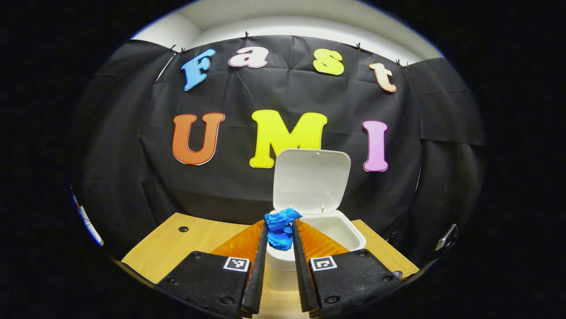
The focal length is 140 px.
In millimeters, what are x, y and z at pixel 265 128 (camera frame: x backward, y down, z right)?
(-600, -160, -75)

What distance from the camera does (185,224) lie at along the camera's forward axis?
1.662 ft

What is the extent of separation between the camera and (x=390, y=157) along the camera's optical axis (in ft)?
1.979

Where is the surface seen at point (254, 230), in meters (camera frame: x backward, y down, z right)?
(-0.117, 0.075, -0.027)

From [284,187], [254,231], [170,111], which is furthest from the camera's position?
[170,111]

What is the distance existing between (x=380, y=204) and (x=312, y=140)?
23.51 inches

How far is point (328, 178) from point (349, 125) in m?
0.422

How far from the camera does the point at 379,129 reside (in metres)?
0.579

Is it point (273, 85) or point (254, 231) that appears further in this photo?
point (273, 85)

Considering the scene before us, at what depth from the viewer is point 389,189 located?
2.063 ft

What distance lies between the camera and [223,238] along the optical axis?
1.621 ft

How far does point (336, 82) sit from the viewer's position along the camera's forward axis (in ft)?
1.923

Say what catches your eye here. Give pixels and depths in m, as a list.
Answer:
- bin [340, 230]: 0.301 m

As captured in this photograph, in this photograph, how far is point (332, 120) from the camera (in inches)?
23.58

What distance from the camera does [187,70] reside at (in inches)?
19.03

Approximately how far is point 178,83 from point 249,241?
87.9 cm

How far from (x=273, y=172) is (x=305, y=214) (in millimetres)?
315

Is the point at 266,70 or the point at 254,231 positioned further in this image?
the point at 266,70
